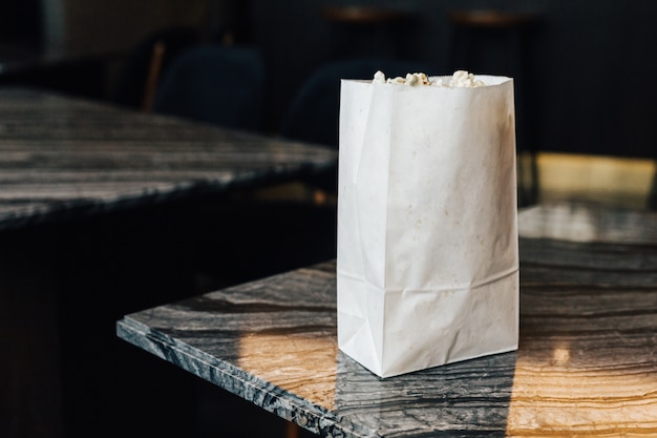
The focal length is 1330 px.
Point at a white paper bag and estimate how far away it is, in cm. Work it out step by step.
Location: (427, 225)
Edge pixels: (423, 368), (429, 86)
Span in the image = √((429 - 423)² + (368 - 86)²) = 282 px
Actual span ≈ 22.5 cm
Depth = focal length · actual span / span in the image = 1330 · 22.5 / 282 = 106.1 cm
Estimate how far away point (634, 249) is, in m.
1.446
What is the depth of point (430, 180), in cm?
104.9
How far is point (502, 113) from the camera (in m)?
1.072
